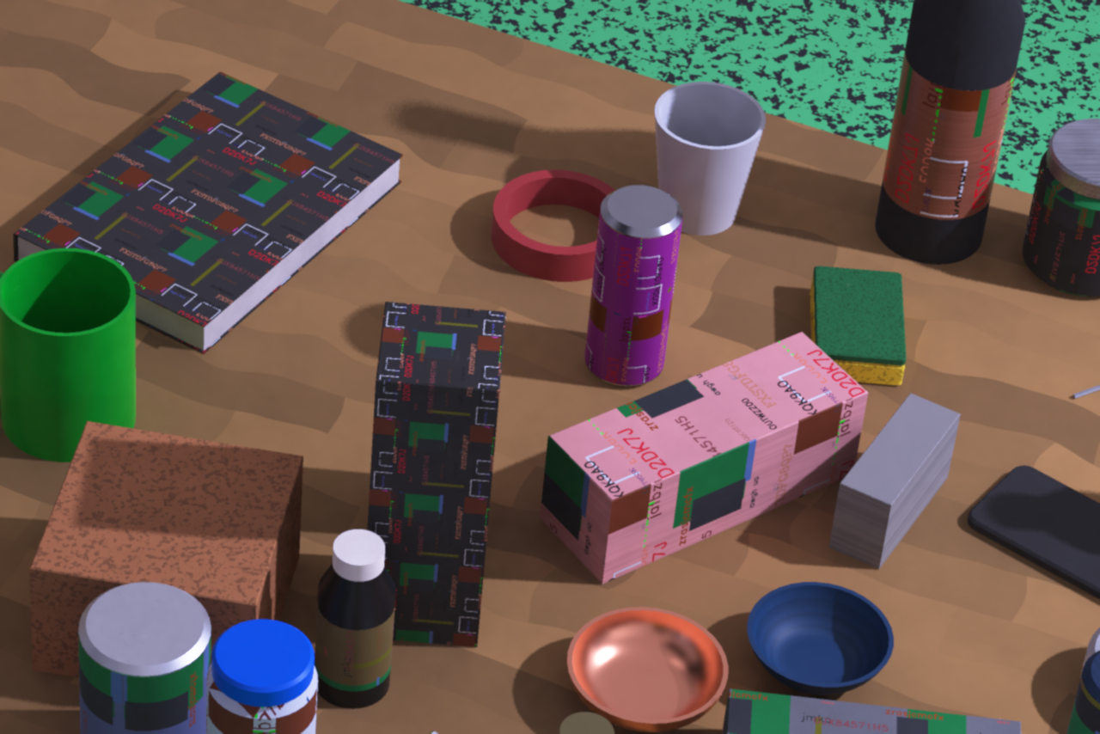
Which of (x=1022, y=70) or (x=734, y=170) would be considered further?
(x=1022, y=70)

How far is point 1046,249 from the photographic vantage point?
242.0cm

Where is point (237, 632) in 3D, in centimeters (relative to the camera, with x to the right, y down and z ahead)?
(-17.0, 14.4, 191.6)

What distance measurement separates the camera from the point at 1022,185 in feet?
12.045

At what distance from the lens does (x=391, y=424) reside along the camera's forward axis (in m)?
2.020

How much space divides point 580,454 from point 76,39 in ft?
2.029

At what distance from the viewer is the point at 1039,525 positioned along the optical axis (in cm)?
224.4

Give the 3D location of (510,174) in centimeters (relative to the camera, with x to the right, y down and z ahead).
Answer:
(-2.8, -13.6, 249.1)

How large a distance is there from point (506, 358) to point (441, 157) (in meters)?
0.220

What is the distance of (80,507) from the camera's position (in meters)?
2.079

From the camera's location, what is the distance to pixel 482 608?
2161 mm

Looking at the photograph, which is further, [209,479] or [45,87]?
[45,87]

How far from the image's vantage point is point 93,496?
208.7 cm

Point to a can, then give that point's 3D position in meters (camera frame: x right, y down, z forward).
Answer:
[632, 285], at (0.053, -0.052, 2.266)

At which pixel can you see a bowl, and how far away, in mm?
[647, 669], 2127 mm

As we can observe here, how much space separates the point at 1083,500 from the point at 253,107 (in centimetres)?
65.3

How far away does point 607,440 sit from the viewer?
2179 millimetres

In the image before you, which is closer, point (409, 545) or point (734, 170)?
point (409, 545)

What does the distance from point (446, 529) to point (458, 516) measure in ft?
0.042
